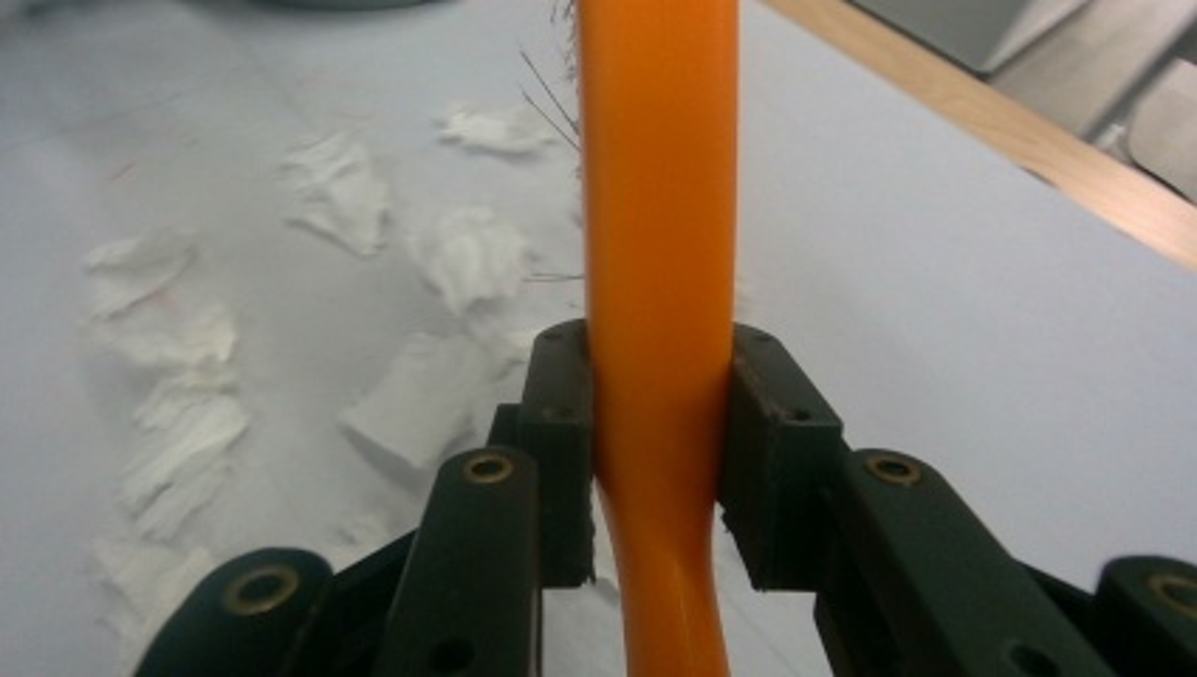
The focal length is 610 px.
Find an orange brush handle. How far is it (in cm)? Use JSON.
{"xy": [659, 43], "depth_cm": 7.8}
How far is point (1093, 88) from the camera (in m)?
1.46
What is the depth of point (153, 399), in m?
0.21
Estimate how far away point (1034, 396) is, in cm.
25.3
